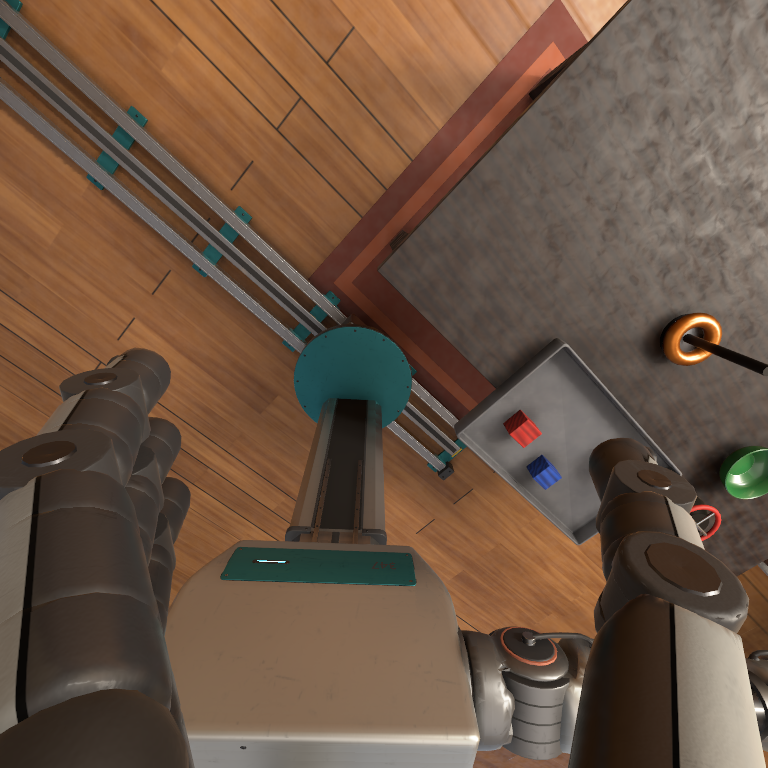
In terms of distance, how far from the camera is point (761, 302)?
0.903 meters

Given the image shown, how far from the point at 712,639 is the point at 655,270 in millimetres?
1001

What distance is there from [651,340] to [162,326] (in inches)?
66.10

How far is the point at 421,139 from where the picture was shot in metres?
1.419

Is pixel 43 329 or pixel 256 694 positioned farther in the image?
pixel 43 329

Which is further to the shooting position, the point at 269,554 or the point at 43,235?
the point at 43,235

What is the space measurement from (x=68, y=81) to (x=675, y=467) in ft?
7.030

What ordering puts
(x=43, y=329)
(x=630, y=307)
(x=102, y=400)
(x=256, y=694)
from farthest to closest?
1. (x=43, y=329)
2. (x=630, y=307)
3. (x=256, y=694)
4. (x=102, y=400)

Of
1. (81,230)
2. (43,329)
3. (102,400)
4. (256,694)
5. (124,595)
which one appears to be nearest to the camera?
(124,595)

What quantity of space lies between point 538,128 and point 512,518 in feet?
5.886

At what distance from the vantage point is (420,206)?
149.3 cm

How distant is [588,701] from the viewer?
0.210ft

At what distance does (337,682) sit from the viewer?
0.429m

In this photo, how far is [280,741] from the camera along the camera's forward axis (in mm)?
383

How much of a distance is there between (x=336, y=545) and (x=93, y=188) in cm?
158.2

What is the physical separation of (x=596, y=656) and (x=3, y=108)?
6.791 feet

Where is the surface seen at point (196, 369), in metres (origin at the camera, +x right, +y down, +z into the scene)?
(-0.795, -0.061, 1.733)

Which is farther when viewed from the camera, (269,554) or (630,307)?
(630,307)

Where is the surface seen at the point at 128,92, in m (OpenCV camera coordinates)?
(-0.843, -0.962, 1.349)

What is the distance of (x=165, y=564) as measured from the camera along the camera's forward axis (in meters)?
0.111

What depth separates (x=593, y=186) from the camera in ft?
2.641

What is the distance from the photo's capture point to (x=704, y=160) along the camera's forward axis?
791 mm

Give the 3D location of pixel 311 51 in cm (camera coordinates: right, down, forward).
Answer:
(-23.3, -107.0, 131.6)
